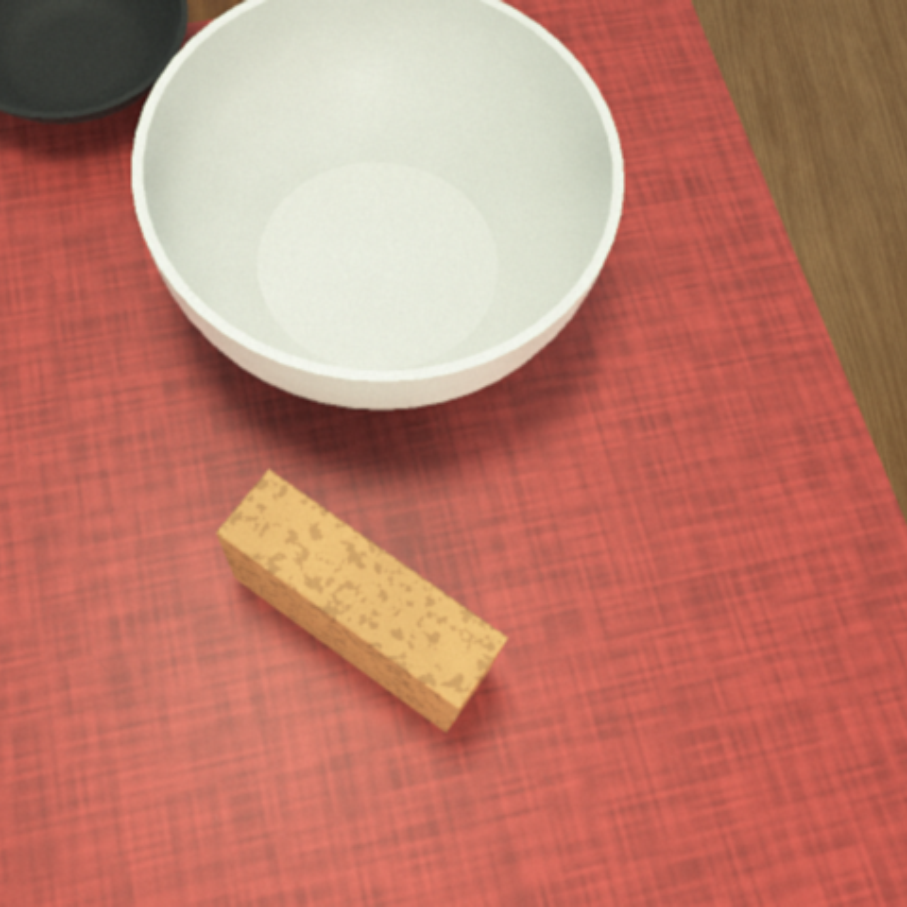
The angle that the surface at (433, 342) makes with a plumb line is 90°.
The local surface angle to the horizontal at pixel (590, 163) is 81°.
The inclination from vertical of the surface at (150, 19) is 51°.
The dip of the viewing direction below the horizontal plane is 68°.
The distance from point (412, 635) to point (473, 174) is 232 mm.
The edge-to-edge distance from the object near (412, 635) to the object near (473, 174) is 34 mm.
